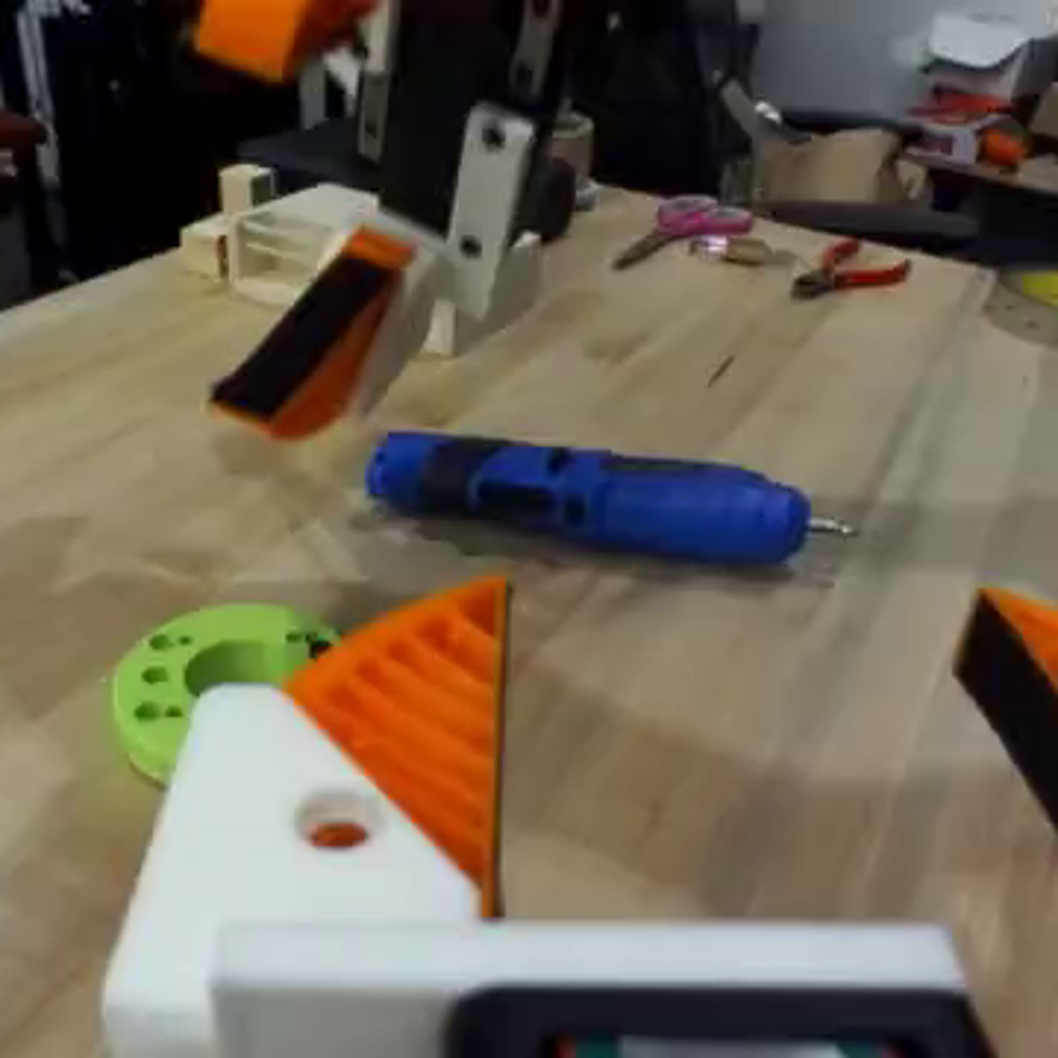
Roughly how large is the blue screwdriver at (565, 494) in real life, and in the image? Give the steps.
Real size ~ 24.0 cm
Opposite edges: (368, 470), (852, 530)
Apparent size = sqrt((852 - 368)**2 + (530 - 470)**2) = 488 px
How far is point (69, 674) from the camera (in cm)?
41.4
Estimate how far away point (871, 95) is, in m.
2.368
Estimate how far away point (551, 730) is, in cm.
40.4
